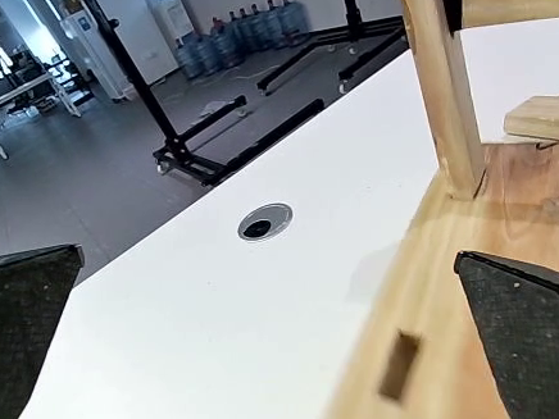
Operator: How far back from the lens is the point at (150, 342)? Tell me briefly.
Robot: 314 mm.
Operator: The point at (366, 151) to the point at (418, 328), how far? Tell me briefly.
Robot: approx 256 mm
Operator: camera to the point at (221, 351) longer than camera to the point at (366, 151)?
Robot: nope
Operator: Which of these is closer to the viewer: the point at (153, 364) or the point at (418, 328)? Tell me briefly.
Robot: the point at (418, 328)
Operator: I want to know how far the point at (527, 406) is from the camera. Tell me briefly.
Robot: Roughly 69 mm.
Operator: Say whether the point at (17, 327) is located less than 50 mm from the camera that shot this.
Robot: nope
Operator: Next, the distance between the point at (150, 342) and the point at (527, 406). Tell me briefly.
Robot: Looks like 297 mm.
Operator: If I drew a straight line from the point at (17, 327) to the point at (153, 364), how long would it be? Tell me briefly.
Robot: Roughly 246 mm in a straight line.
